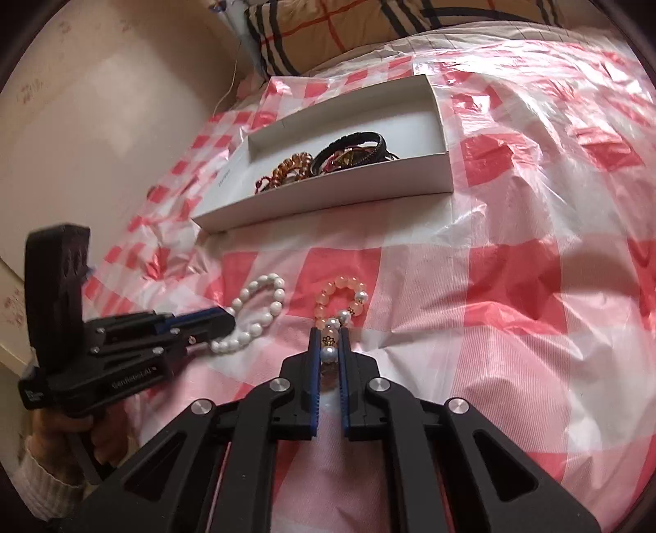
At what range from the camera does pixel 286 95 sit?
507 mm

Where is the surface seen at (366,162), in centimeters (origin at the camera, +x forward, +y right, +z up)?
(18.6, 2.9, 9.0)

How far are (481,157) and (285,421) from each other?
0.200 m

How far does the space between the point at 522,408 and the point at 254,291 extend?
0.610 feet

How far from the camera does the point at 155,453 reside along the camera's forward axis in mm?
43

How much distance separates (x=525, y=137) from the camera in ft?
0.410

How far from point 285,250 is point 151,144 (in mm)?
897

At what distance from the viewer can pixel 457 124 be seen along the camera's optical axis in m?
0.183

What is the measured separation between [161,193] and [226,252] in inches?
21.04

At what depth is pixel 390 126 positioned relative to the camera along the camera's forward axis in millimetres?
236

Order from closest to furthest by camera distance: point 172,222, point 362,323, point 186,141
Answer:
1. point 362,323
2. point 172,222
3. point 186,141

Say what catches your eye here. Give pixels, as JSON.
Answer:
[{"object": "wall", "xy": [102, 102]}, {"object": "plaid pillow", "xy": [349, 29]}, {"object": "white bracelet", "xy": [267, 299]}]

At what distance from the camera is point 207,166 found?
47.7cm

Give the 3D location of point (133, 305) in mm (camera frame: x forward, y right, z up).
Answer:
(272, -273, -43)

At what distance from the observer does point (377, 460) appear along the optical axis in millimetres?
77

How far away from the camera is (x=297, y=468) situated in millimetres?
85

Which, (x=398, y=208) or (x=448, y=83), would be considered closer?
(x=398, y=208)

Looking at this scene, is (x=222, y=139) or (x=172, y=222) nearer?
(x=172, y=222)
